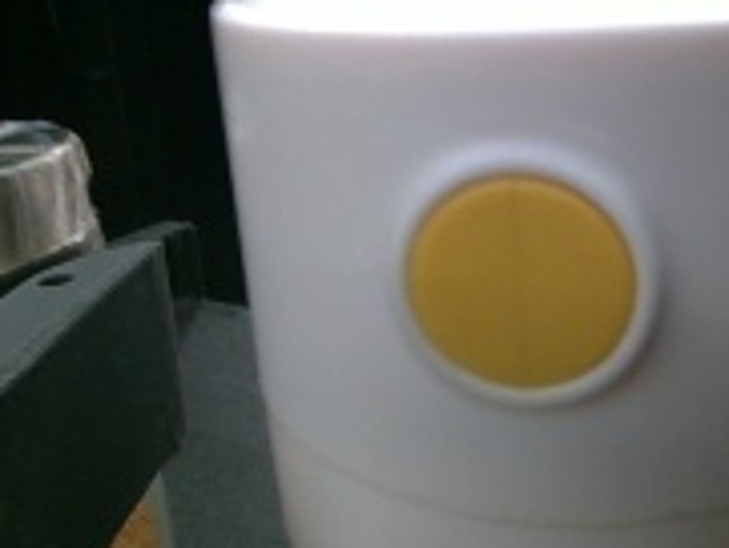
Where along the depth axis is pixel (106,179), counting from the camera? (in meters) approx. 1.582 meters
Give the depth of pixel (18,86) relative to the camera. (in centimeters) approx. 153.7 centimeters
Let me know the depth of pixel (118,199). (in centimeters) approx. 158.0 centimeters
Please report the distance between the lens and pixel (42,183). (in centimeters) approx. 14.6 centimeters
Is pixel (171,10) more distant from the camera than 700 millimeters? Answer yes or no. yes
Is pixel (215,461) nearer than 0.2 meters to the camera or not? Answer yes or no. no
